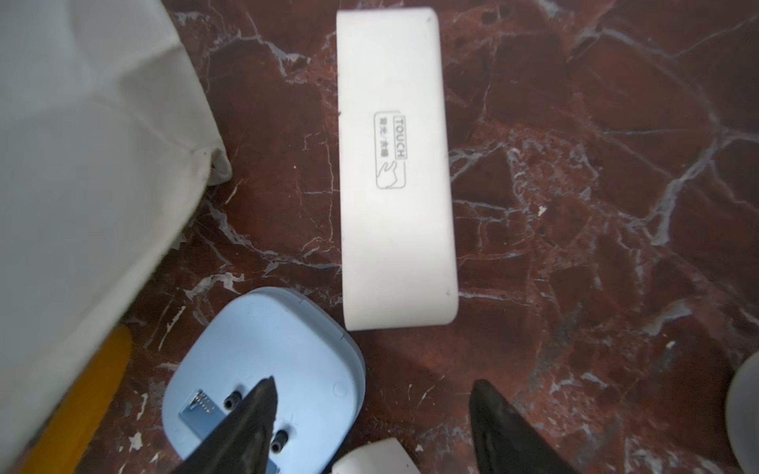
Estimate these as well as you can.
forward gap from fingertips along the tool axis to the blue clock near column 263, row 360 ... 3.2 cm
required TCP move to reach the long white clock near column 396, row 171 ... right 1.0 cm, then up 6.2 cm, then forward 4.8 cm
side offset from the jaws to the blue clock near column 263, row 360 ... left 5.5 cm
